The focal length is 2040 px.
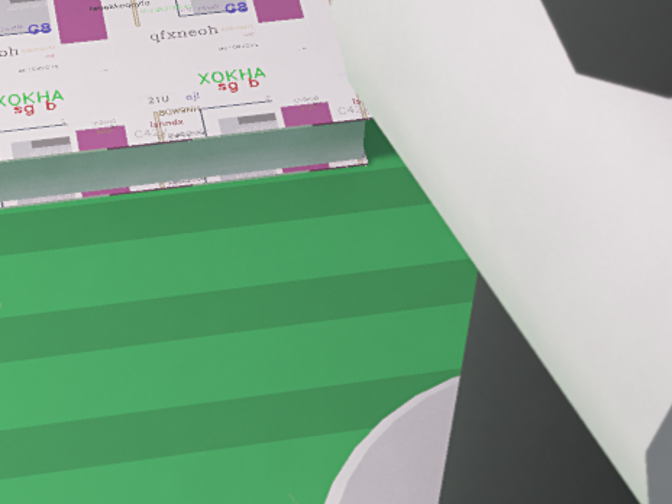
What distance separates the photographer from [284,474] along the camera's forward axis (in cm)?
56.2

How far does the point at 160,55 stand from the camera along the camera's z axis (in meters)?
0.631

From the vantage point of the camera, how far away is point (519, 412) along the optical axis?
0.411 meters

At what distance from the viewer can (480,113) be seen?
0.356 meters

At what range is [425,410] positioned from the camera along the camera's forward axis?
53.5 centimetres

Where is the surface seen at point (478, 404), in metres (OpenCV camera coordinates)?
(0.030, 0.032, 0.428)

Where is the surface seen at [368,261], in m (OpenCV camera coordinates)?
(0.010, 0.003, 0.611)

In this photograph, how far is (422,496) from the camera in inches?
20.41

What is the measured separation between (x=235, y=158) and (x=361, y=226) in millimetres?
44

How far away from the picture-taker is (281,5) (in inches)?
25.51

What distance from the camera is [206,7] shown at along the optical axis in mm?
645

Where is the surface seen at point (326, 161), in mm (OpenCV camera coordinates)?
(-3, -28, 634)

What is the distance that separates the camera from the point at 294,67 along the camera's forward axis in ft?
2.069
